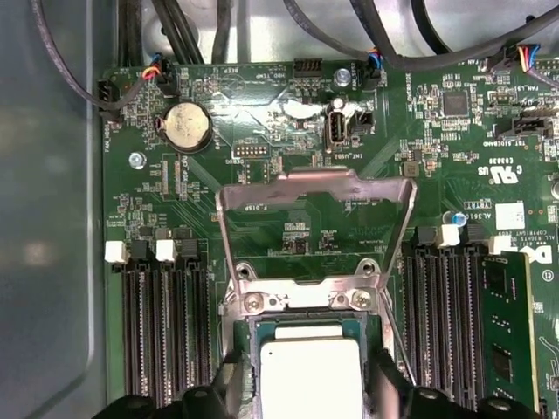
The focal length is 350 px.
- For this image, determine the depth of pixel (493,105).
A. 0.159 metres
B. 0.610 metres
C. 0.389 metres
D. 0.249 metres
- A
- Could you work out the distance between pixel (493,105) and pixel (294,294)?
A. 0.126 metres
B. 0.073 metres
- A
- For the log: distance between pixel (52,58) and pixel (452,19)?
A. 0.092 metres
B. 0.065 metres
C. 0.129 metres
D. 0.183 metres
- D
- How far does the camera sit from pixel (452,19)?
A. 0.259 metres
B. 0.383 metres
C. 0.175 metres
D. 0.567 metres
- C
